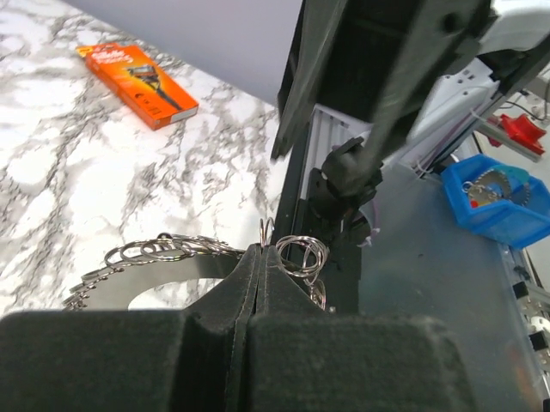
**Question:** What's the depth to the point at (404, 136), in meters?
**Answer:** 0.186

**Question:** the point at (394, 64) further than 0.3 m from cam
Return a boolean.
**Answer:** false

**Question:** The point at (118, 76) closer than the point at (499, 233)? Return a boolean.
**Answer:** true

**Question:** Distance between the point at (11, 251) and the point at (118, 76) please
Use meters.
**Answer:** 0.334

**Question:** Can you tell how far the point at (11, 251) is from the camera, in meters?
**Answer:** 0.362

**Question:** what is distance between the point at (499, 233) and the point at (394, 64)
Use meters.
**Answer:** 0.743

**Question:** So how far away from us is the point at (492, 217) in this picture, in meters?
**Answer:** 0.710

